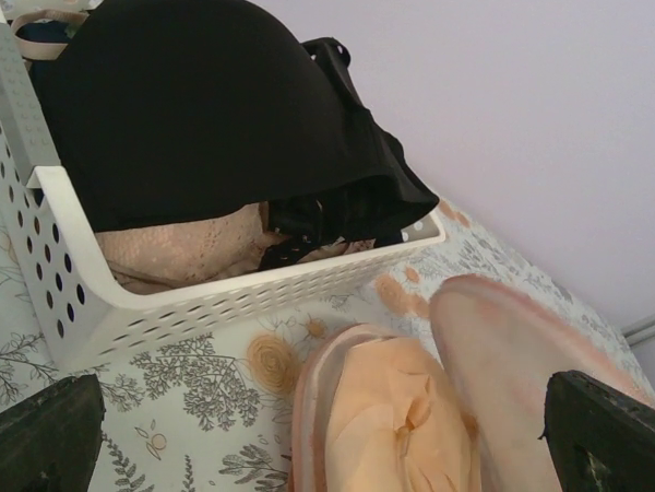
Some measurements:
Toward which side of the frame must the peach cloth located at <401, 445> be moved to get to the basket located at <106, 323>? Say left or right.
=> left
Which vertical image direction gets the gripper lined up with the peach cloth located at <401, 445>?
=> down
If the basket located at <106, 323> is the reference, is the peach cloth located at <401, 445> farther from the camera or closer?
=> farther
